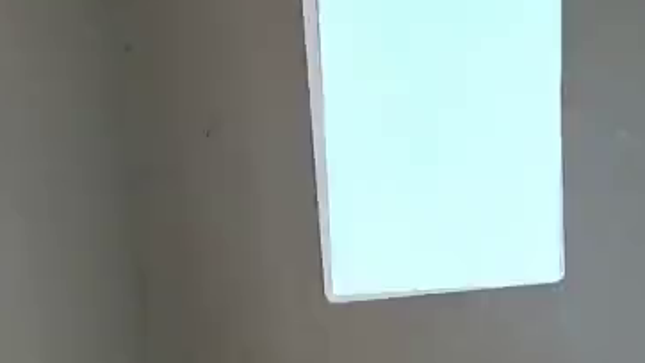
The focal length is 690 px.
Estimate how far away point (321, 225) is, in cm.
62.0
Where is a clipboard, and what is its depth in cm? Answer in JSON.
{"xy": [432, 36], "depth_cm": 59.8}
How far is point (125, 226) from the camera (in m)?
0.62
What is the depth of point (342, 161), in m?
0.61
